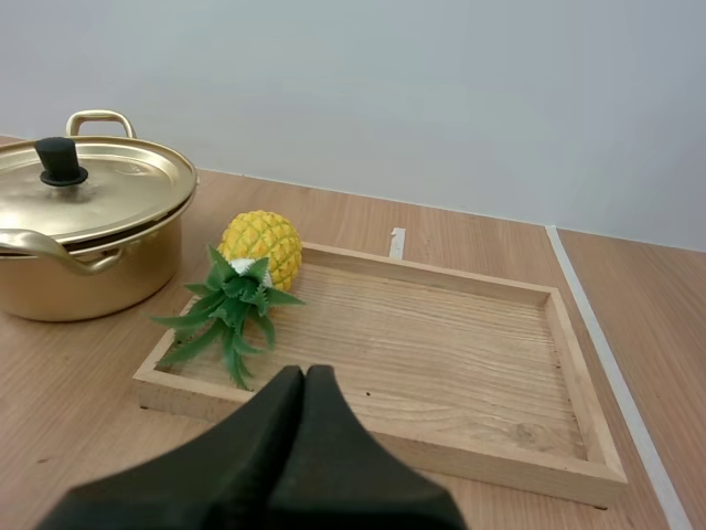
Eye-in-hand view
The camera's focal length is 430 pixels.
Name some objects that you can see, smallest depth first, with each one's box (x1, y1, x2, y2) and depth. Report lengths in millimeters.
gold metal pot: [0, 110, 196, 321], 254 mm
yellow toy pineapple: [153, 211, 303, 388], 268 mm
wooden tray: [133, 244, 627, 507], 276 mm

